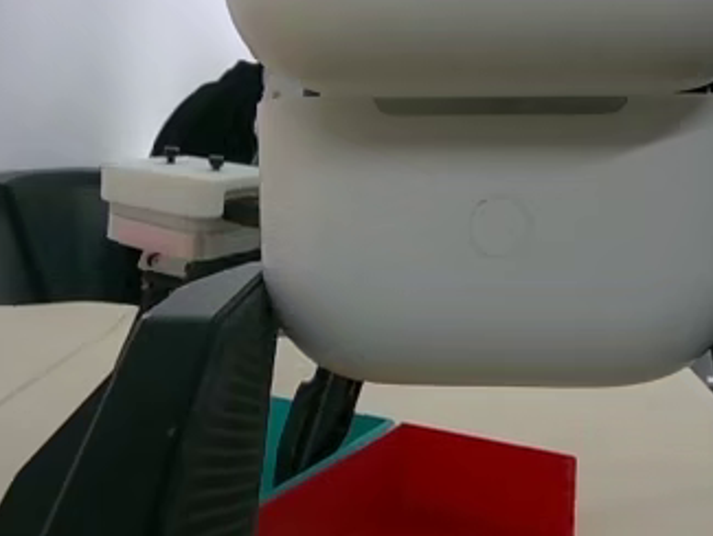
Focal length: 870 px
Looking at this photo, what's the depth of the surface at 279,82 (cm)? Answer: 9.4 centimetres
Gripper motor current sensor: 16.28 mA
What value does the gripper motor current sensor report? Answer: The gripper motor current sensor reports 16.28 mA.
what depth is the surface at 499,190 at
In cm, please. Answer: 8.6 centimetres
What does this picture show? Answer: A rounded white case is seen close up in front of a dark gripper finger, with a red open box and a teal one on a pale surface below and a dark chair-like shape behind.
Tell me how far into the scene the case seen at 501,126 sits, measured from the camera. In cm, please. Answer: 8.5 centimetres
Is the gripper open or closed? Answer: It is partly open, with a white object between its fingers.
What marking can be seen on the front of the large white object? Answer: It has a faint circle outline on its front.
